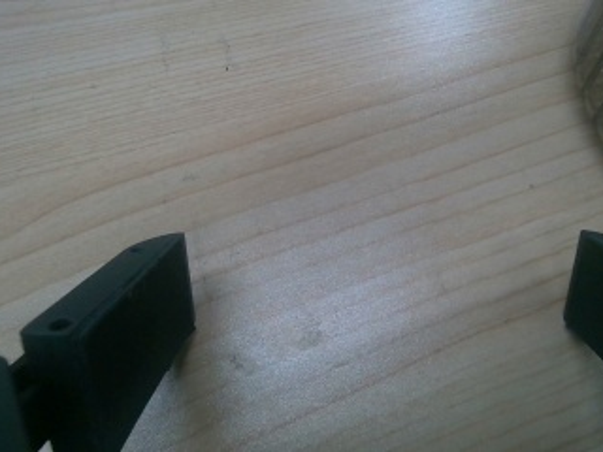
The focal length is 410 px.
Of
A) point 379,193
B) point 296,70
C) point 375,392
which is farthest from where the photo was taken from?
point 296,70

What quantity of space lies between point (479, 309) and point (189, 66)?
0.389 ft

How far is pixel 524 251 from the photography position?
10.2 centimetres

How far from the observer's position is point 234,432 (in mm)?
90

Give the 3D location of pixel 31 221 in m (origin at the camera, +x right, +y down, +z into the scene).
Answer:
(-0.074, -0.001, 0.117)

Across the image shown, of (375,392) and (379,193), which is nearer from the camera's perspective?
(375,392)

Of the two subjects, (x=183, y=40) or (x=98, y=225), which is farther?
(x=183, y=40)

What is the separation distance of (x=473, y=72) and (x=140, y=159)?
0.109m

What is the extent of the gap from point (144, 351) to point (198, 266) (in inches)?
1.50

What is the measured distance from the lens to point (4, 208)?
0.393ft

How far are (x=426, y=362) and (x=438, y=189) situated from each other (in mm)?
47

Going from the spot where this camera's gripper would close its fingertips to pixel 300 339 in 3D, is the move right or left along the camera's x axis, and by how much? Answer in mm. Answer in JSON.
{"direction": "left", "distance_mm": 19}

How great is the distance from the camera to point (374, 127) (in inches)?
4.87

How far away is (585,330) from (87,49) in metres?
0.171

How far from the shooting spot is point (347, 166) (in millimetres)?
118

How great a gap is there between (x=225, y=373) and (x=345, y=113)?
0.082m

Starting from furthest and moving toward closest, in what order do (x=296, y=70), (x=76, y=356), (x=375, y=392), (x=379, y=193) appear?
(x=296, y=70), (x=379, y=193), (x=375, y=392), (x=76, y=356)

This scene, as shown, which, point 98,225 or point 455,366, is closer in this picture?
point 455,366

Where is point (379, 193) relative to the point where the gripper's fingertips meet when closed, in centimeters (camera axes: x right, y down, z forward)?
(0.3, -1.7, 0.1)

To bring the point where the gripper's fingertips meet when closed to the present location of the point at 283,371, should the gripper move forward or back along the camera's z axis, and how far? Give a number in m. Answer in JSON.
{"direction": "back", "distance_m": 0.018}

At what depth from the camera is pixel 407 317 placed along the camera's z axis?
9.7 centimetres

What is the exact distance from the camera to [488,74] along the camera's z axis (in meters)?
0.130

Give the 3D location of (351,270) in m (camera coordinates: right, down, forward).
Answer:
(0.013, 0.011, 0.104)

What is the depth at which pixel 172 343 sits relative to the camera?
8.0 centimetres

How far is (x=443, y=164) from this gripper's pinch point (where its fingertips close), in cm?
3.4

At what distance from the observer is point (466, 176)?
4.47 inches

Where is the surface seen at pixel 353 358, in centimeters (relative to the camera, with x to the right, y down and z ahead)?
(1.2, 3.1, 9.4)
